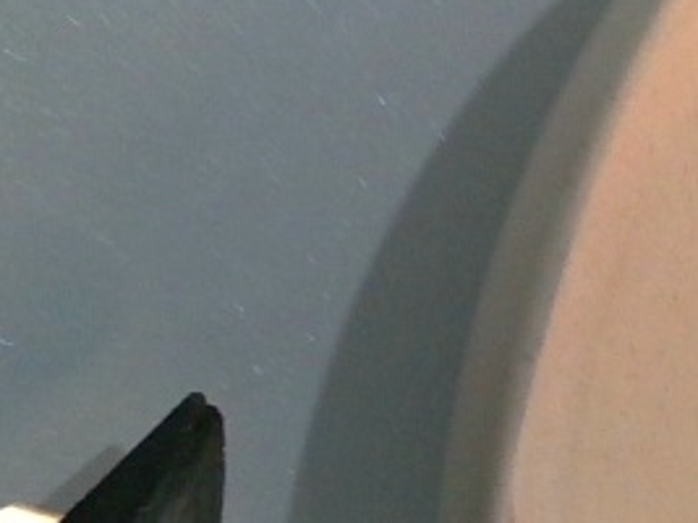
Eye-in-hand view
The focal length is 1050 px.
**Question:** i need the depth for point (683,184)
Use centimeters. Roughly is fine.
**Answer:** Estimated at 15cm.

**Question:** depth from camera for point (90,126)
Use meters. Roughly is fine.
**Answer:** Approximately 0.11m.

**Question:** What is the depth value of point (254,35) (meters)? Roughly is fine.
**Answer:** Looks like 0.12m.

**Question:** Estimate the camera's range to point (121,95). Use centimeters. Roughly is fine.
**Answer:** Depth: 12cm.

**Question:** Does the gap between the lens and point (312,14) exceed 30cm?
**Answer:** Nope.

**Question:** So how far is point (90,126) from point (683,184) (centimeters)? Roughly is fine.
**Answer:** 8cm or so.

